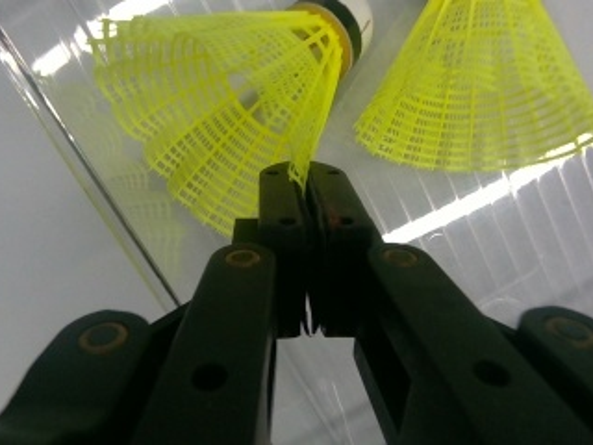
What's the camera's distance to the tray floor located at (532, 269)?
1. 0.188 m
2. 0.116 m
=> 1. 0.188 m
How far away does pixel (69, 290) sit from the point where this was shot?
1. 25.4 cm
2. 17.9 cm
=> 2. 17.9 cm
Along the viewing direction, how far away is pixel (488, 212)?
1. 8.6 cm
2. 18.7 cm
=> 2. 18.7 cm
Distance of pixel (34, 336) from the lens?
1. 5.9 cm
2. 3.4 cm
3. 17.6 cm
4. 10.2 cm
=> 3. 17.6 cm
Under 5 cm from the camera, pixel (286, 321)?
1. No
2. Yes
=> 1. No
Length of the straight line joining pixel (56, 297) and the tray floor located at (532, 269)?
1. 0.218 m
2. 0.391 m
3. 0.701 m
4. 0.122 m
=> 1. 0.218 m
